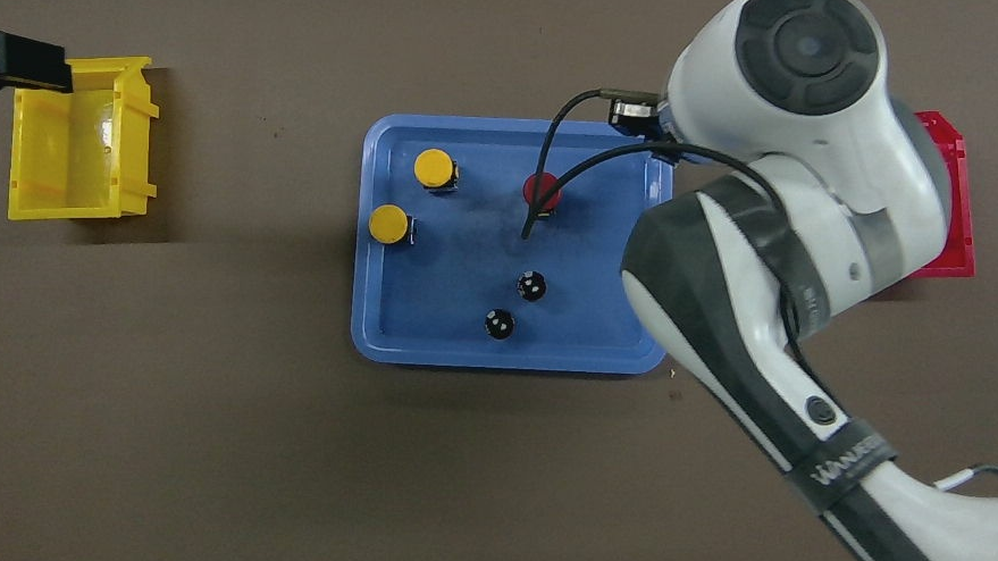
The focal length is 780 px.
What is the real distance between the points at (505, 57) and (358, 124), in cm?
18.2
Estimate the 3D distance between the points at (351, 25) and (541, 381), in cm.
45.0
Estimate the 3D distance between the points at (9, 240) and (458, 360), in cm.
50.9
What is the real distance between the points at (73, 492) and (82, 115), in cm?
40.4
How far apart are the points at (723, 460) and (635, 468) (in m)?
0.094
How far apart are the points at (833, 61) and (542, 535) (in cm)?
63.6
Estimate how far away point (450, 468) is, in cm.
82.1
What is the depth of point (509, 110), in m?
0.869
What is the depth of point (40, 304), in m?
0.844
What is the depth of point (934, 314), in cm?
84.3
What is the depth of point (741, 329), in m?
0.375
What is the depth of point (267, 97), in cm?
87.5
